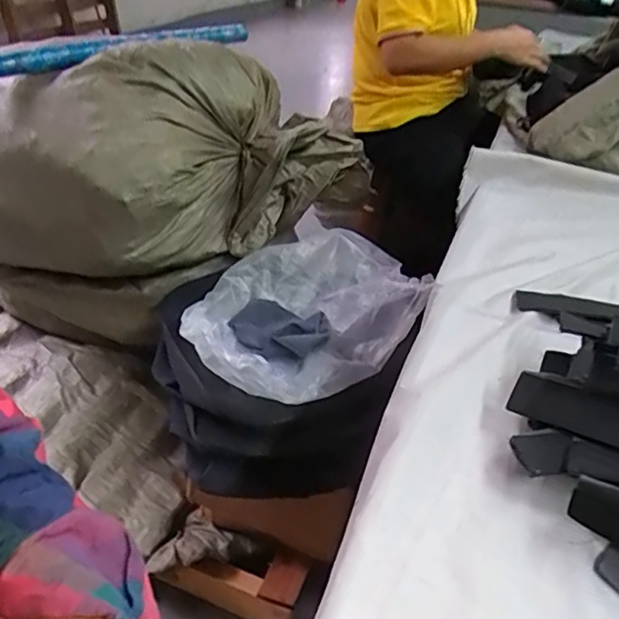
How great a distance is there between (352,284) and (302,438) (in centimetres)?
33.3

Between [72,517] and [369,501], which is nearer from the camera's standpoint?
[72,517]

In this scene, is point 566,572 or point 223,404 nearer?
point 566,572

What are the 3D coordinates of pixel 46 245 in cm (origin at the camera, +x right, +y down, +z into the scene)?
(-50.1, -12.3, 113.0)

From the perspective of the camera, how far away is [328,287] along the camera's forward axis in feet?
3.700

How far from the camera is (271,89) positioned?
1441mm

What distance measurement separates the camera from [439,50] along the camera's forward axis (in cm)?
129.8

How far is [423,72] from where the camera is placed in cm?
134.0

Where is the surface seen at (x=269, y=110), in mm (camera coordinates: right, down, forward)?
(-94, -471, 1398)

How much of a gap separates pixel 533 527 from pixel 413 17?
118.0cm

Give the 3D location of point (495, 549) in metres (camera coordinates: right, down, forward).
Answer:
(0.133, 0.172, 0.424)

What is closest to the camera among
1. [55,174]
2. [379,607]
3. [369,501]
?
[379,607]

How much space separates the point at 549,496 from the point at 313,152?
3.258 feet

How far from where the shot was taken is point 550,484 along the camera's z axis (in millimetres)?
467

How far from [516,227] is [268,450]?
51.1 centimetres

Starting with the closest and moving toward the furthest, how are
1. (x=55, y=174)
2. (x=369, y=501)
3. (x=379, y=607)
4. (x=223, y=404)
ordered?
(x=379, y=607)
(x=369, y=501)
(x=223, y=404)
(x=55, y=174)

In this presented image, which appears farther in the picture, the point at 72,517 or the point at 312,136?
the point at 312,136

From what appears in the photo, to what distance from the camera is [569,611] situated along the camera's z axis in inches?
15.28

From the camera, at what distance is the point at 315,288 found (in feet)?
3.698

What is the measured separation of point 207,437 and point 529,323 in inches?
19.59

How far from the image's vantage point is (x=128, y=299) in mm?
1228

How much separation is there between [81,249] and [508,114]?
0.982m

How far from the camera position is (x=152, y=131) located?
1070 millimetres
